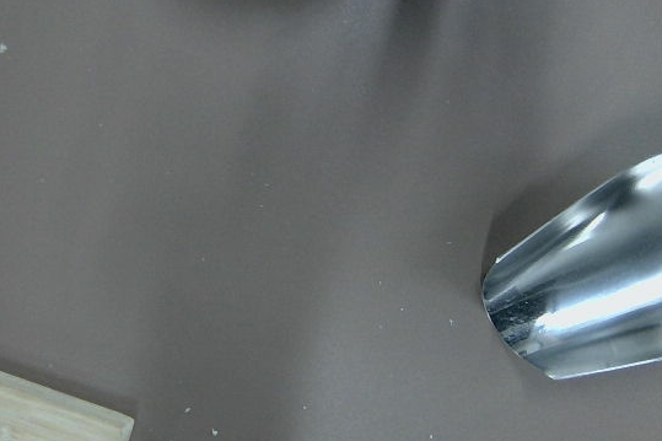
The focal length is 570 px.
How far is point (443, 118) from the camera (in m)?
0.311
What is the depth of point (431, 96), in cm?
31.2
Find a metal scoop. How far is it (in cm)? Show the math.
Location: (607, 281)
Edges: (587, 194), (622, 368)
Size in the image = sqrt((622 - 587)^2 + (368 - 194)^2) = 177 px
Real size: about 8.9 cm
Distance from the camera = focal length * real size / size in the image = 570 * 8.9 / 177 = 28.7 cm
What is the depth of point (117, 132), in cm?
31.8
